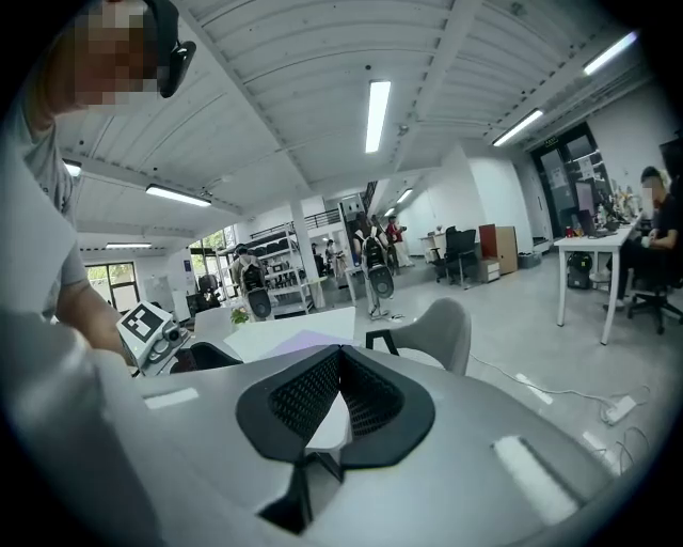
The depth offset of pixel (x=307, y=185) relative to pixel (x=274, y=124) is 5.4 ft.
The depth offset of pixel (x=474, y=161) relative to pixel (x=464, y=330) is 6.5 ft.
The estimated depth of pixel (x=346, y=159) from the camera is 9.5 ft.
Pixel (x=486, y=232) lies at roughly 8.1 ft from the camera.
The camera is separated from pixel (x=469, y=238) by 8.0 ft.
